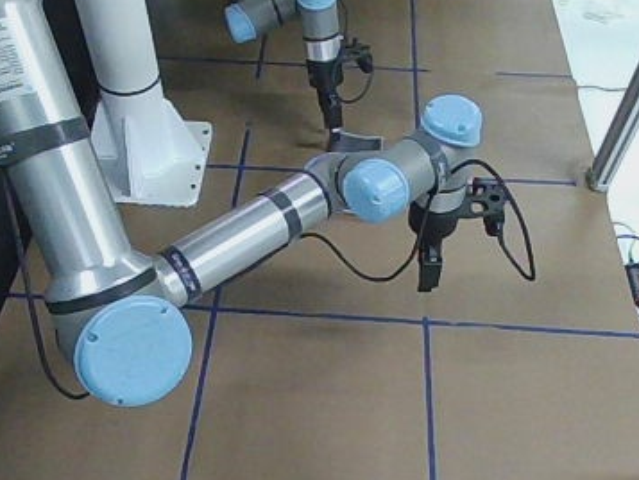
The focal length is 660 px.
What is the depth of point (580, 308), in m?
1.259
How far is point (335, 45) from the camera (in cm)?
133.7
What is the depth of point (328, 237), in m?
1.341
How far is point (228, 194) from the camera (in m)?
1.437
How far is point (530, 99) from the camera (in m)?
1.625
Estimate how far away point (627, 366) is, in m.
1.179
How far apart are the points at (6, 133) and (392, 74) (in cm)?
128.7
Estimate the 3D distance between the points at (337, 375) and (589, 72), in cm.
130.8
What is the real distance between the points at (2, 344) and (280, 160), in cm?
71.0
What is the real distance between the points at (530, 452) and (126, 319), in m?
0.738
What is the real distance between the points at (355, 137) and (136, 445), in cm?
85.8
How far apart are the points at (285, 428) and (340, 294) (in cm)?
30.2
